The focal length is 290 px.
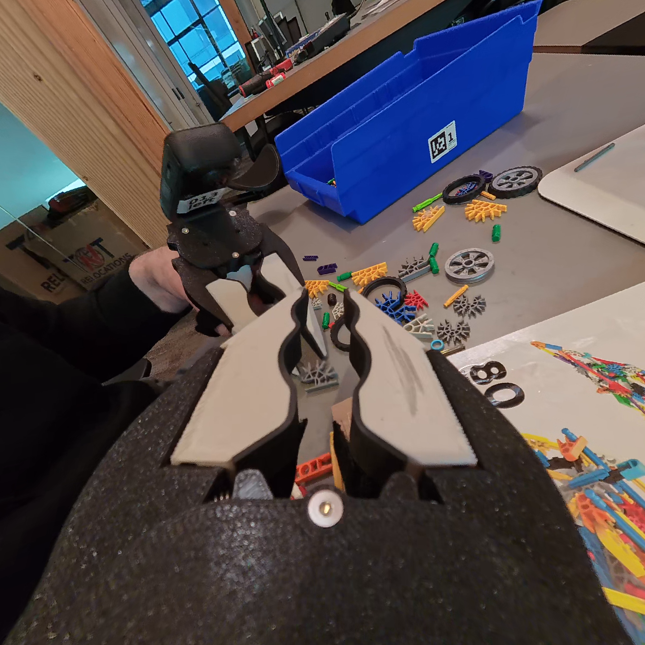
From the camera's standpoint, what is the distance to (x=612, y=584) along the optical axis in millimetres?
107

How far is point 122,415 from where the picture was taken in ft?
0.94

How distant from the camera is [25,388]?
0.814 ft

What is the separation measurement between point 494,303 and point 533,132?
10.49 inches

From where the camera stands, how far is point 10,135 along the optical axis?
2154mm

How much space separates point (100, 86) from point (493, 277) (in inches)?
29.54

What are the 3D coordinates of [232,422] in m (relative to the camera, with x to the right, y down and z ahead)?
(-0.022, 0.025, 0.071)

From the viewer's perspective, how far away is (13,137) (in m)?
2.17

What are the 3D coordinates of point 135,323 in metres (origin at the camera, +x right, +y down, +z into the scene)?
(-0.228, 0.001, 0.361)

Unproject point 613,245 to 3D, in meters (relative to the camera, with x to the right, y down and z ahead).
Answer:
(0.207, -0.054, 0.203)

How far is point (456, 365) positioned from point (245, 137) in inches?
104.04

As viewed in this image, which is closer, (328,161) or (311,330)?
(311,330)

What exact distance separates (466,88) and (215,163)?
31.5cm

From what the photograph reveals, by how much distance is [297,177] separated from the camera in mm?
447

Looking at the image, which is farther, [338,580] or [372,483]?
[372,483]

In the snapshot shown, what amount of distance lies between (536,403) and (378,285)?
16.3cm

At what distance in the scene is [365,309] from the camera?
0.12m

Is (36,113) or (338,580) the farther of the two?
(36,113)

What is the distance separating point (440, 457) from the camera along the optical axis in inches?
2.50

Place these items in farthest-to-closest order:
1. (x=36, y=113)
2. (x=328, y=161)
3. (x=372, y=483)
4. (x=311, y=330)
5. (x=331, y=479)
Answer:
(x=36, y=113)
(x=328, y=161)
(x=311, y=330)
(x=331, y=479)
(x=372, y=483)

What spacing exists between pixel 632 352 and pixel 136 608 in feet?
0.73

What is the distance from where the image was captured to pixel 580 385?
0.15m

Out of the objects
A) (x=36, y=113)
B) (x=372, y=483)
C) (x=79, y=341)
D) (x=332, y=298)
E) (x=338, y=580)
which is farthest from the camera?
(x=36, y=113)
